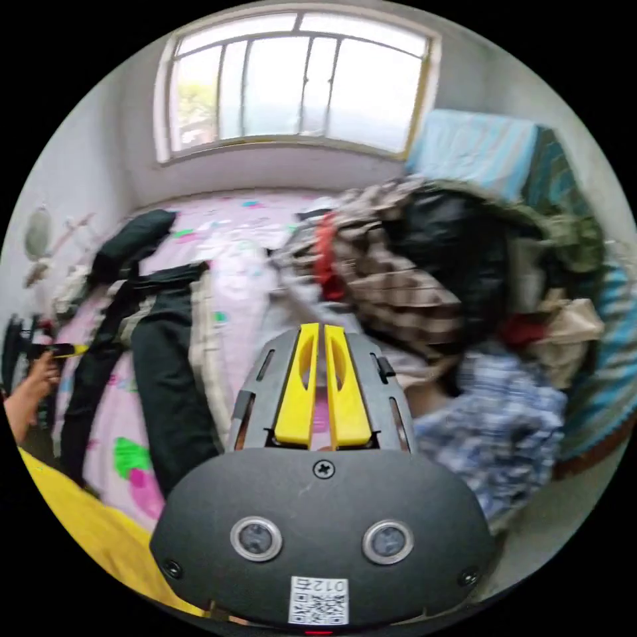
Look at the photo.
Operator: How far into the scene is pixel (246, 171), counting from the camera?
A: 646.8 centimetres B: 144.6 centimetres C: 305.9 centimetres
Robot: B
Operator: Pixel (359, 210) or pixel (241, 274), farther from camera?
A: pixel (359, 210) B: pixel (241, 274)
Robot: B
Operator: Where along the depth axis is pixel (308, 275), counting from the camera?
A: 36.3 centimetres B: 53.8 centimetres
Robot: B
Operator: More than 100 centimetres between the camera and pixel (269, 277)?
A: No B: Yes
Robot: A
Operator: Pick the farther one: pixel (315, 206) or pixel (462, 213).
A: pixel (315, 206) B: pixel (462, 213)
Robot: A
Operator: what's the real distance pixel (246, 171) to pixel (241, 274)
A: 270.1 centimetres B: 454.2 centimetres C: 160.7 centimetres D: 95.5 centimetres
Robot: C
